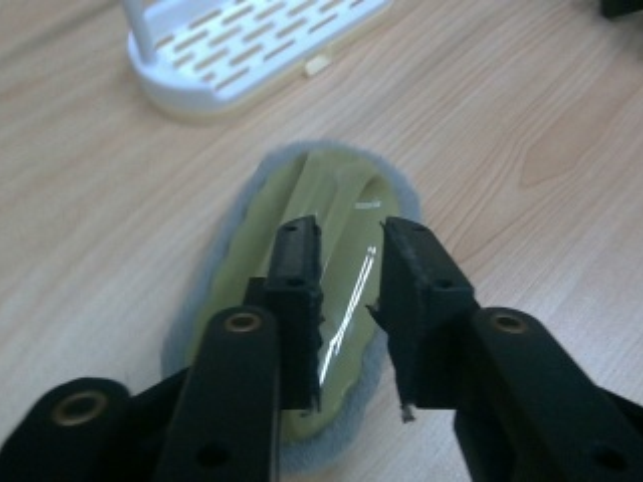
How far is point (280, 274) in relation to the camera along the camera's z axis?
83mm

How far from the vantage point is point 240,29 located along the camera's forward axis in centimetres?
23.9

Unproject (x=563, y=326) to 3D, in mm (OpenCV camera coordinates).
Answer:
(106, 37, 192)

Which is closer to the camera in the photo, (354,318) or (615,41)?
(354,318)

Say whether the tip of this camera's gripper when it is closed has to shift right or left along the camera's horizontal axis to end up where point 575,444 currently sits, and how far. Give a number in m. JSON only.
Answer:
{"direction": "right", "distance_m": 0.022}

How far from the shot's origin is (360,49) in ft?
0.829

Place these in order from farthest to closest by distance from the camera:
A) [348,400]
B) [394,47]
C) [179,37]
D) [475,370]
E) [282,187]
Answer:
1. [394,47]
2. [179,37]
3. [282,187]
4. [348,400]
5. [475,370]

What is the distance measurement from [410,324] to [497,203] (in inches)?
6.04

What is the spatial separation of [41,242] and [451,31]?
0.824 ft

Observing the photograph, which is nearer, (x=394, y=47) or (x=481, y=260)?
(x=481, y=260)

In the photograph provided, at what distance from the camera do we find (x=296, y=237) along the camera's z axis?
9.8cm

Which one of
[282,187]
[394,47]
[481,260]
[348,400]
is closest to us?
[348,400]

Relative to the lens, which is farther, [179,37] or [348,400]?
[179,37]

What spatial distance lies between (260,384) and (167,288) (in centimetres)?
14.2

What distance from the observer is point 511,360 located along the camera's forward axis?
2.55 inches

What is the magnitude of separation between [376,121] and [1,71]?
20.7 cm

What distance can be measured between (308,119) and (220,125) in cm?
4.6

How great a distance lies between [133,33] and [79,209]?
0.275 ft

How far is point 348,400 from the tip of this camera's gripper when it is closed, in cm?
6.8

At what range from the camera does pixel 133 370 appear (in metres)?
0.174

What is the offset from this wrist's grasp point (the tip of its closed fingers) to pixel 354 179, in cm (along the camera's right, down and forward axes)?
(0.6, -2.6, 5.8)

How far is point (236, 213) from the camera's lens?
205 mm

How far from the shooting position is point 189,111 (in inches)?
8.42

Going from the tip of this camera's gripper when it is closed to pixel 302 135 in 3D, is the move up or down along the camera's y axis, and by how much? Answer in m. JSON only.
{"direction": "up", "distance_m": 0.057}

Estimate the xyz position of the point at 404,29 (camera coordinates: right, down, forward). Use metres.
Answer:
(0.050, -0.127, 0.261)

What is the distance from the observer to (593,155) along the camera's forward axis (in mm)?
231

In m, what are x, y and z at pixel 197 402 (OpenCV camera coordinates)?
(-0.016, 0.021, 0.056)
